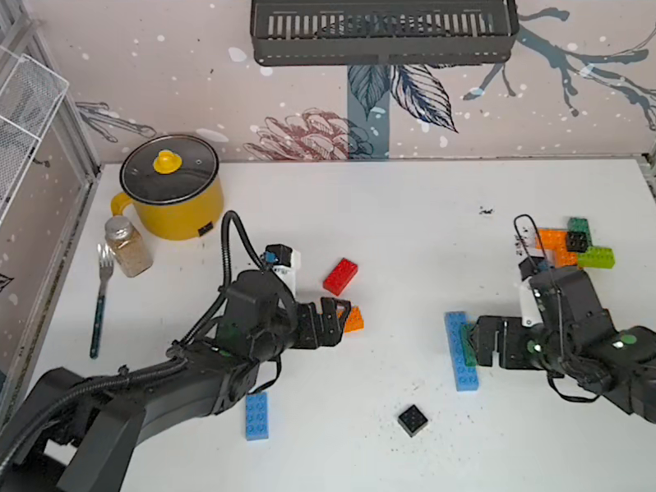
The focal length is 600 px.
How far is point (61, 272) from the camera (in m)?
1.129
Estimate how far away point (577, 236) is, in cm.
104.1
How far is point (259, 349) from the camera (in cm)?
74.8
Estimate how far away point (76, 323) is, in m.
0.991
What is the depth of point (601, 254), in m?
1.039
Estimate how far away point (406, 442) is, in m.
0.873
